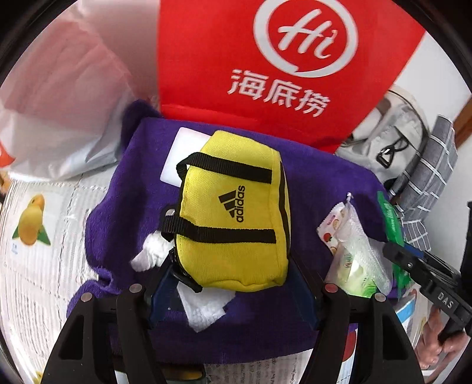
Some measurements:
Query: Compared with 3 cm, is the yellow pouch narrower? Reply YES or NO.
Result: NO
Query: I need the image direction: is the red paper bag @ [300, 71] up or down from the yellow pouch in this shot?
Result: up
